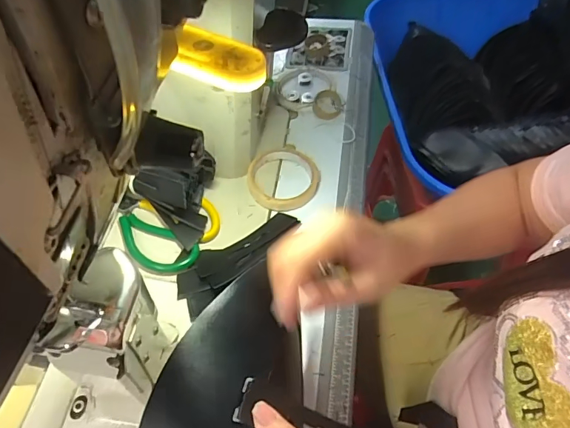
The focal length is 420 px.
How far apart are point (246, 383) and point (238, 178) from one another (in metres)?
0.33

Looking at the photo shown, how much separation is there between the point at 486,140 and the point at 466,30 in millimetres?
465

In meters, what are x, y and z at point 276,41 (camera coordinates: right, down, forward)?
(-0.008, -0.154, 0.376)

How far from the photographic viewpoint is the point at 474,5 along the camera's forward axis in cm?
97.4

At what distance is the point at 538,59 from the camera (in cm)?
84.4

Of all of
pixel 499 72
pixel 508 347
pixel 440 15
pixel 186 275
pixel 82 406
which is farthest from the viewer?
pixel 440 15

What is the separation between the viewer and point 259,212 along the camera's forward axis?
0.53m

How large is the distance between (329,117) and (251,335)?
40.6 centimetres

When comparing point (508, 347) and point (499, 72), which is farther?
point (499, 72)

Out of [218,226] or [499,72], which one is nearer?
[218,226]

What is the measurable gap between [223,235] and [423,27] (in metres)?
0.74

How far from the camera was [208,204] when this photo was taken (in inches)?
20.28

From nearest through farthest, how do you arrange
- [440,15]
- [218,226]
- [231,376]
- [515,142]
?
1. [231,376]
2. [218,226]
3. [515,142]
4. [440,15]

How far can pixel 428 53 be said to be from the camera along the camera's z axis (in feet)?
2.86

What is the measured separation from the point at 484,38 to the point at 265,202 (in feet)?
2.71

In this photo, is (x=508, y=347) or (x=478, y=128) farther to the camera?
(x=478, y=128)

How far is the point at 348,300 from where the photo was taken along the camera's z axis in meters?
0.28

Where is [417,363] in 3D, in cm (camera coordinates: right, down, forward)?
(16.7, 19.0, 53.4)

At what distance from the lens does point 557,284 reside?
0.906 ft

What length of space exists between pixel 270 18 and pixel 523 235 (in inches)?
12.24

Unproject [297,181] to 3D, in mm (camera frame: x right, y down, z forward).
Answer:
(16, -42, 536)

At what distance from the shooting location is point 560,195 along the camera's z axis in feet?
1.20

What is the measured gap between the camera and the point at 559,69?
0.81 m
